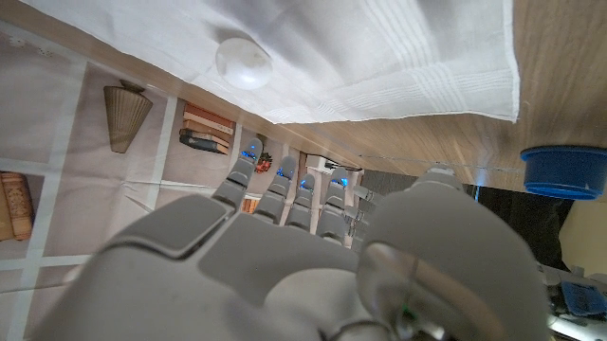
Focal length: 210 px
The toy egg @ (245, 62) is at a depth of 19.8 cm.
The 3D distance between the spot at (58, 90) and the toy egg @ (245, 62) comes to 39.8 cm.
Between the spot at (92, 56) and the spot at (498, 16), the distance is 54.2 cm.
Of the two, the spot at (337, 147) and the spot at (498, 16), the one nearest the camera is the spot at (498, 16).
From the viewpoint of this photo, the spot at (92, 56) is 36.4 cm away.
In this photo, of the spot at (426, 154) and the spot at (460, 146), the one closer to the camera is the spot at (460, 146).
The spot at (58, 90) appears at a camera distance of 36.0 cm.
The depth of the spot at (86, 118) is 38.6 cm.
